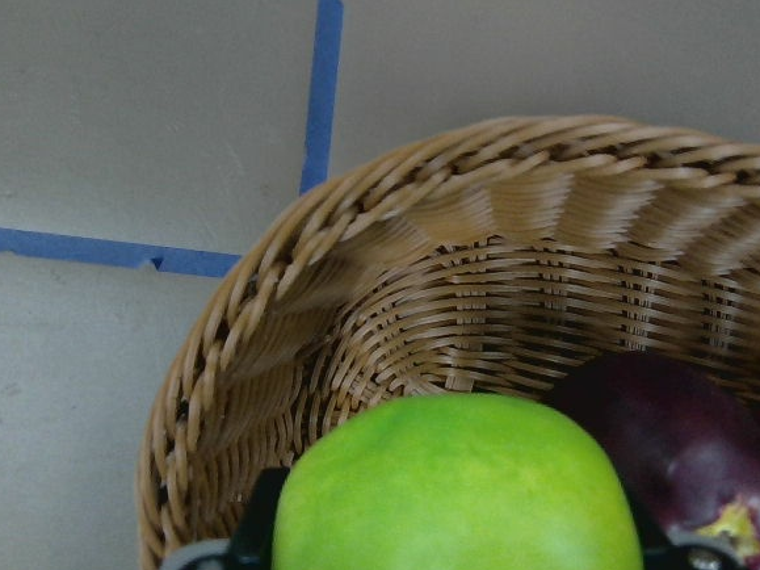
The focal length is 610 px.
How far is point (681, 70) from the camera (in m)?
0.238
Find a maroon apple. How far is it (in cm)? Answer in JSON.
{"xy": [681, 449], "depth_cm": 17.2}
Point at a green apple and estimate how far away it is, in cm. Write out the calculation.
Pixel: (458, 495)
Edge pixels: (282, 491), (622, 491)
Size in the image = 622 − 282 = 340 px
Actual size ≈ 7.4 cm
Distance from the camera = focal length × actual size / size in the image = 610 × 7.4 / 340 = 13.3 cm
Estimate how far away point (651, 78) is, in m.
0.238
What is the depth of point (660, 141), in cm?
17.3
